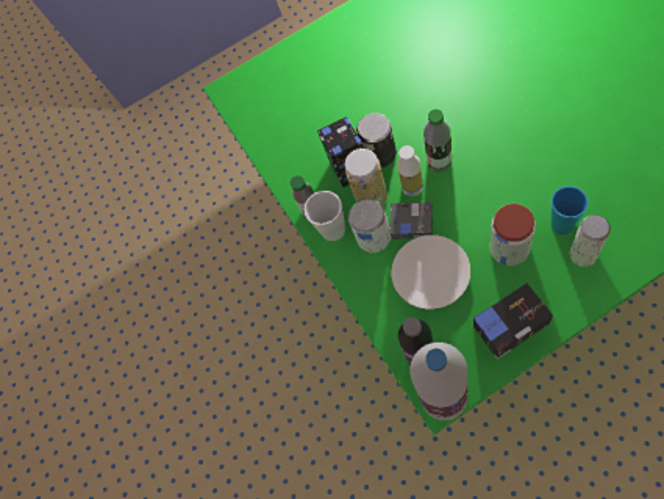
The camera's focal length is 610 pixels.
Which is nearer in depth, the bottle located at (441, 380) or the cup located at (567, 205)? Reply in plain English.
The bottle, I think.
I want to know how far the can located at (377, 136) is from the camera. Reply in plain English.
4.1 feet from the camera.
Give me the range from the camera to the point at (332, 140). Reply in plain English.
Depth: 4.1 feet.
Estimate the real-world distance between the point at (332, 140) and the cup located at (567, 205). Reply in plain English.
Straight line: 1.6 feet.
